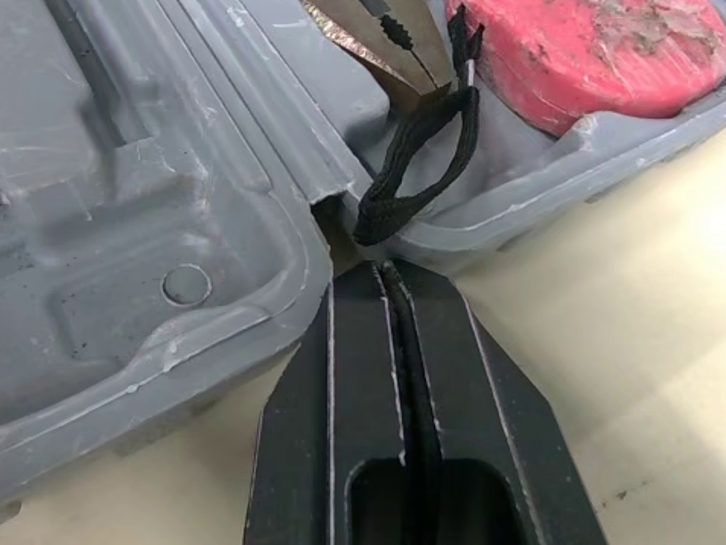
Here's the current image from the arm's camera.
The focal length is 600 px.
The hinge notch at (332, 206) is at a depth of 0.10 m.
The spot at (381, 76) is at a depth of 0.12 m.
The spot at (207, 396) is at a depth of 0.08 m.
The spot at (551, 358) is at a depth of 0.12 m.
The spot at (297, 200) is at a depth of 0.10 m.
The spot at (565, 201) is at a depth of 0.11 m.
